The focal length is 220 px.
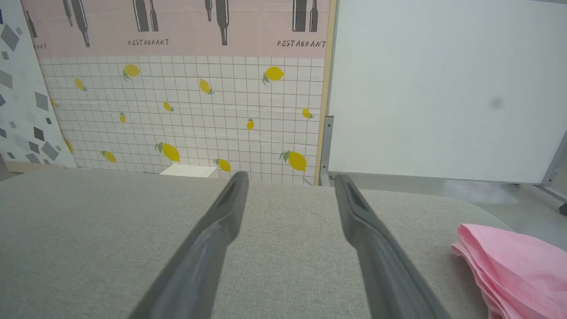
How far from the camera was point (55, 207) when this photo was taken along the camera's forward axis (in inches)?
13.87

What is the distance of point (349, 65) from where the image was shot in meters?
0.925

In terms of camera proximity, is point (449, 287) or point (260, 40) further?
point (260, 40)

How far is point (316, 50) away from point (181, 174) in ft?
2.404

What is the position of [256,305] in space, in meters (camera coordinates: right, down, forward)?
(-0.026, 0.144, 0.212)

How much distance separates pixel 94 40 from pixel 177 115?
43.2 cm

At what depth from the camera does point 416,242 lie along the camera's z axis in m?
0.295

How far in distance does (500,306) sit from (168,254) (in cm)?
34.5

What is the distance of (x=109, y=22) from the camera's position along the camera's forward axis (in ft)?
2.668

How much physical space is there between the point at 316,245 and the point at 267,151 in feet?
2.242

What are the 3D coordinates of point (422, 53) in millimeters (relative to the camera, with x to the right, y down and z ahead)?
(563, -424, 873)

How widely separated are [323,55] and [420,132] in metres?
0.584

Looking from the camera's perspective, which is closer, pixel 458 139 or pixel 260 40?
pixel 260 40

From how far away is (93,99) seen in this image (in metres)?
0.952

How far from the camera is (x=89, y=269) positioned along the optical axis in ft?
0.797

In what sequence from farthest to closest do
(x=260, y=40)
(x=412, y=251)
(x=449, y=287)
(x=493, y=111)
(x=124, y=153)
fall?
(x=124, y=153)
(x=493, y=111)
(x=260, y=40)
(x=412, y=251)
(x=449, y=287)

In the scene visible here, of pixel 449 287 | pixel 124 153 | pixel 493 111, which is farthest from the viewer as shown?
pixel 124 153

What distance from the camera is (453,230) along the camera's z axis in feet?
1.062

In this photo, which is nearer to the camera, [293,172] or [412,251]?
[412,251]

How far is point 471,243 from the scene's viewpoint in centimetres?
23.9

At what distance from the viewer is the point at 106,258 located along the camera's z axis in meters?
0.258

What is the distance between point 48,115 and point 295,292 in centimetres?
142.9

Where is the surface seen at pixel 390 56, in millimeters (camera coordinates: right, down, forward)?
(440, -420, 892)
